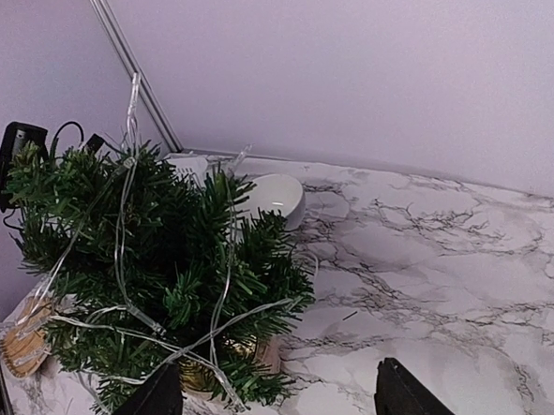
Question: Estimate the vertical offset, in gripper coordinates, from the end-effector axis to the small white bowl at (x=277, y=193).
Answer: Down: 95 millimetres

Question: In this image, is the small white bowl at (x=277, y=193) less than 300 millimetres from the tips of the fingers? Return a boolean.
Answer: False

